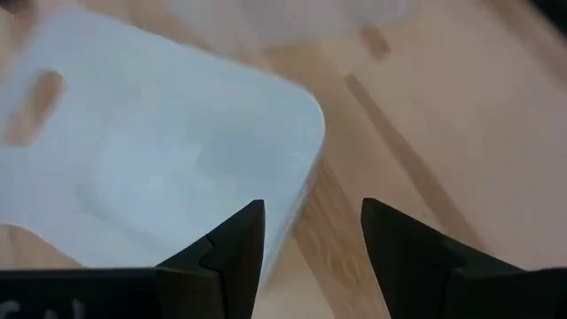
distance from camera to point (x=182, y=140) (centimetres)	23.3
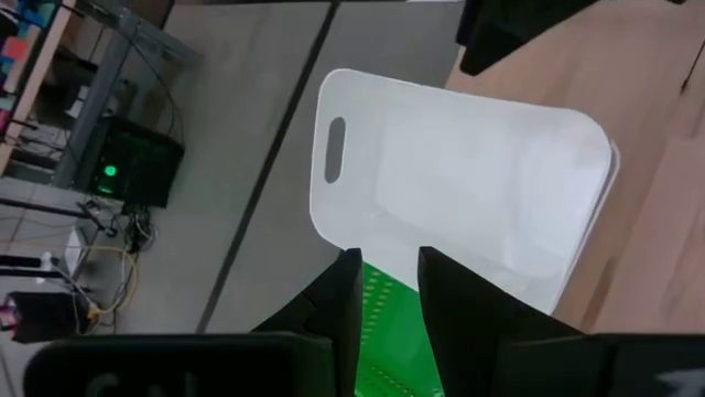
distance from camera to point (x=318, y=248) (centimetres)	164.1
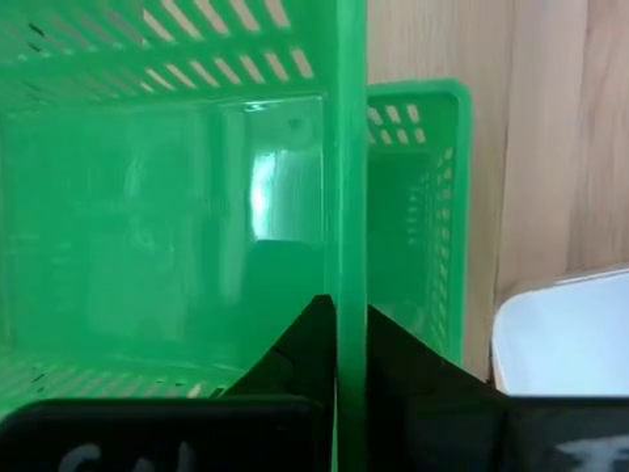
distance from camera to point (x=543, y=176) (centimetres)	31.2
